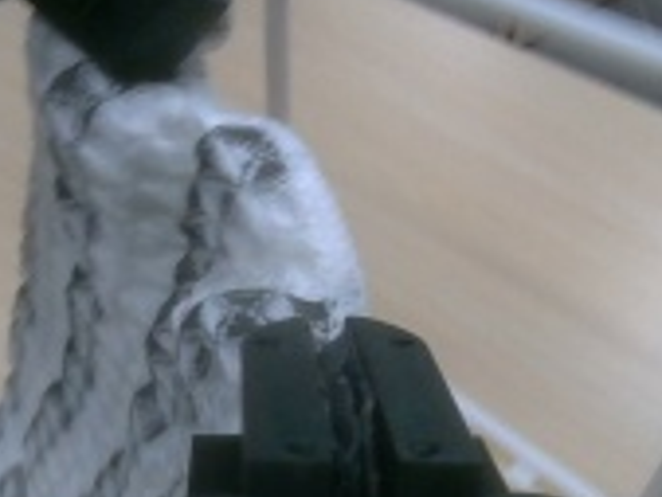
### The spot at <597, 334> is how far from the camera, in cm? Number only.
39.6

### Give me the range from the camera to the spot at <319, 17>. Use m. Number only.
0.612

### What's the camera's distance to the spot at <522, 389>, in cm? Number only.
36.7

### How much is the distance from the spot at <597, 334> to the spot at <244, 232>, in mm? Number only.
309

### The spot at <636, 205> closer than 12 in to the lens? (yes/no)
No

